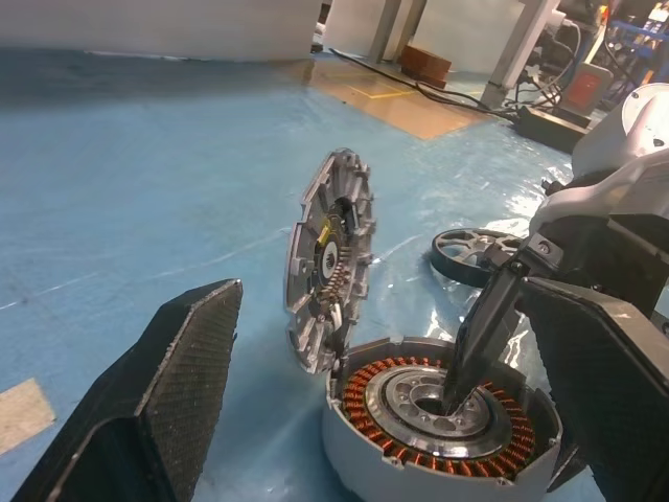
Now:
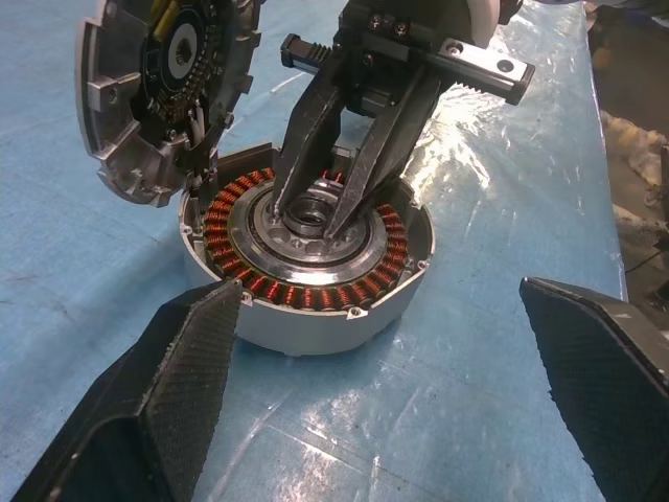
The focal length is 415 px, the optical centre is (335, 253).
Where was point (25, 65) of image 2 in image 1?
[185, 206]
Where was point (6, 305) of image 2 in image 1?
hidden
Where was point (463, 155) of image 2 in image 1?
hidden
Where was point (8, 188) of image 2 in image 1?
hidden
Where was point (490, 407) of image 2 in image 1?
out of view
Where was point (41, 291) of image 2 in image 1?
hidden
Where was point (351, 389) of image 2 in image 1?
out of view
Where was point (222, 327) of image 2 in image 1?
on the gripper
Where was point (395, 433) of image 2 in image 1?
out of view
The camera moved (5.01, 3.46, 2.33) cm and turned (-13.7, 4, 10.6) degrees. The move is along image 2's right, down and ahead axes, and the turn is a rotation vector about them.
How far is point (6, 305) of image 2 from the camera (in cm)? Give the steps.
Match in image 1: hidden, so can't triangulate
Depth by eye: about 13.4 cm
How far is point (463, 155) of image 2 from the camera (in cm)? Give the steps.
Match in image 1: hidden, so can't triangulate
Depth by eye: about 25.5 cm
